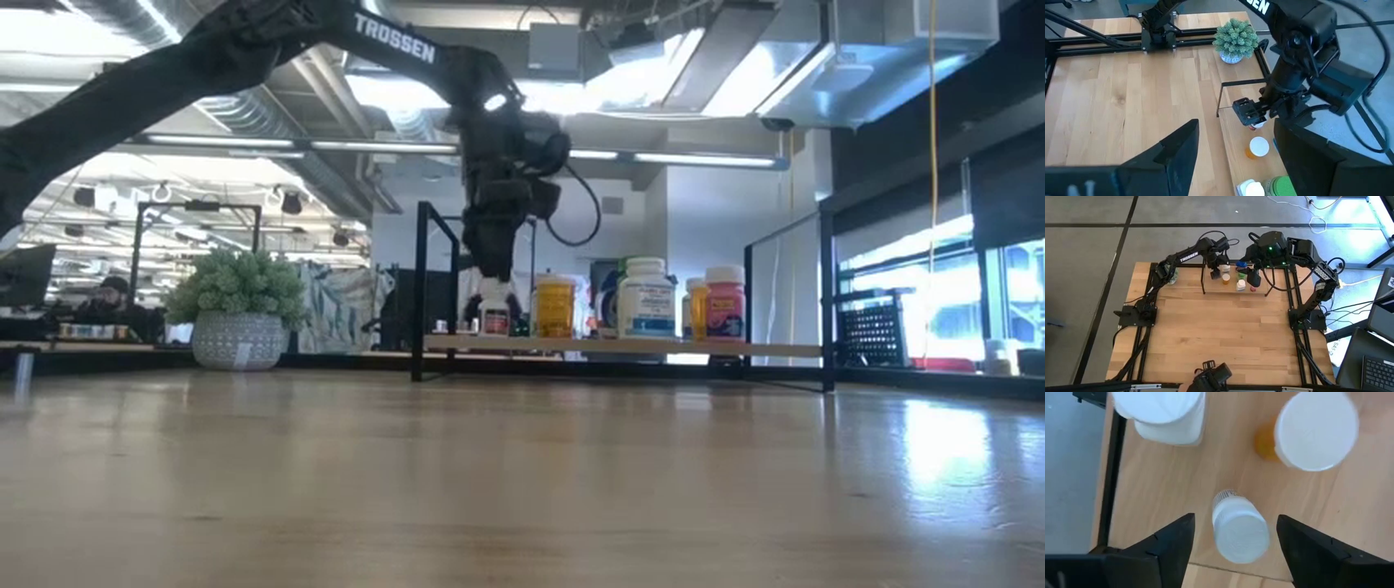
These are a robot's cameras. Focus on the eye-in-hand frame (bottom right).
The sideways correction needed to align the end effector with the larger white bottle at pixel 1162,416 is four centimetres left.
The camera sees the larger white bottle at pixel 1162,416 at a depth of eight centimetres.
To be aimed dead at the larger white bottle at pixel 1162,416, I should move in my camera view up.
